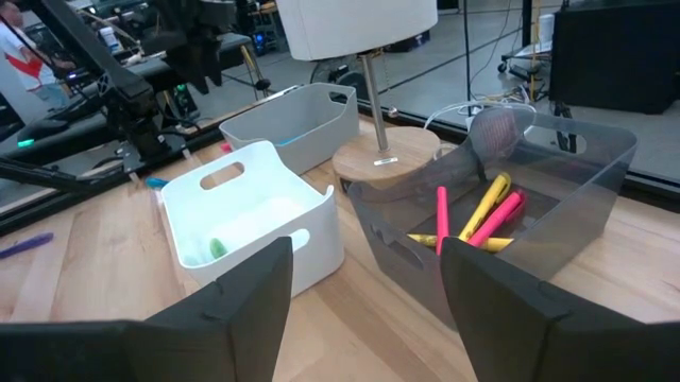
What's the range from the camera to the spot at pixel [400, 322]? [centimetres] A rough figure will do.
27 centimetres from the camera.

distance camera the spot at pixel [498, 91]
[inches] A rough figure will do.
107 inches, roughly.

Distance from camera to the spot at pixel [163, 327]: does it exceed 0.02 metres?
yep

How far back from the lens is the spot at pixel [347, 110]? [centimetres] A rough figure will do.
I'd say 54 centimetres.

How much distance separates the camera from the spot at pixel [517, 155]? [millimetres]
Approximately 351 millimetres.

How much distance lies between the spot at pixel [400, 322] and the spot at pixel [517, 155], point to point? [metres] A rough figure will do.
My estimate is 0.21 metres.

